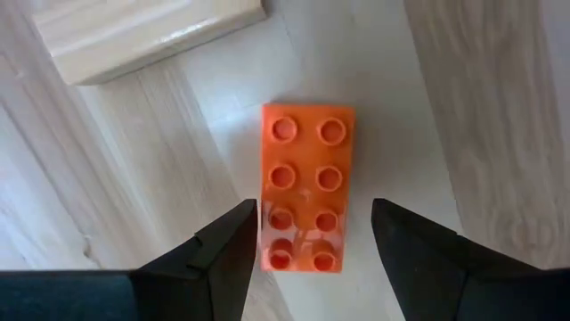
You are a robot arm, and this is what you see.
Input: If I'm the end effector, what's the offset to the orange eight-stud brick from my fingertips? (Unit: inches)
Output: 0.1 inches left, 0.5 inches up, 0.0 inches forward
